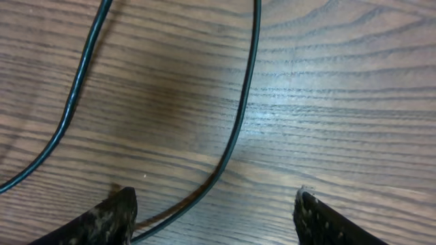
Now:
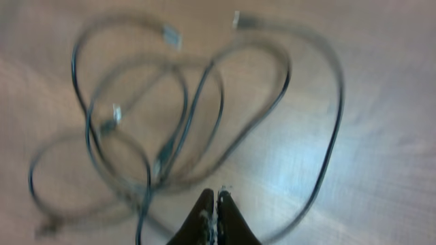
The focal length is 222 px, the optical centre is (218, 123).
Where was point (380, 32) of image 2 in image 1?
out of view
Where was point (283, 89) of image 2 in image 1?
out of view
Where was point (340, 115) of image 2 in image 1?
out of view
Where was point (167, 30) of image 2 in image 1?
out of view
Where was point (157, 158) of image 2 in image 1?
out of view
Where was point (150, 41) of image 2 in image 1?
out of view
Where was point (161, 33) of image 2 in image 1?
out of view
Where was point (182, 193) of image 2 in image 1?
[15, 190]
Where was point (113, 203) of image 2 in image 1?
out of view
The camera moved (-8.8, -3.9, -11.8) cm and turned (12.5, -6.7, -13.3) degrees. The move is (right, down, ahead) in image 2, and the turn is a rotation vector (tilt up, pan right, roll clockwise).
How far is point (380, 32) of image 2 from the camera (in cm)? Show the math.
Same point in image 1: out of view, so can't triangulate
Depth by eye: about 28.7 cm
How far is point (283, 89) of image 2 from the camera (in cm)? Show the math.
Same point in image 1: out of view, so can't triangulate
Depth by eye: about 28.4 cm
